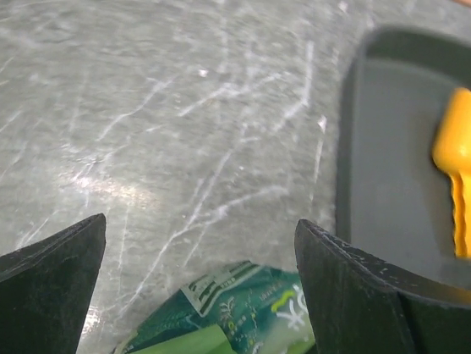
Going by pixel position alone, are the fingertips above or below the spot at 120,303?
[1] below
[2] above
[2] above
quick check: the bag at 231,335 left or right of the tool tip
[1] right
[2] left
[1] right
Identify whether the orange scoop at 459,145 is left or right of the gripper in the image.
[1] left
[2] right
[2] right
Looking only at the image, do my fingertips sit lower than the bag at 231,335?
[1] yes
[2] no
[2] no
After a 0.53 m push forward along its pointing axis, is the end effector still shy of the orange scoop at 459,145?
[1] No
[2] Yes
[1] No
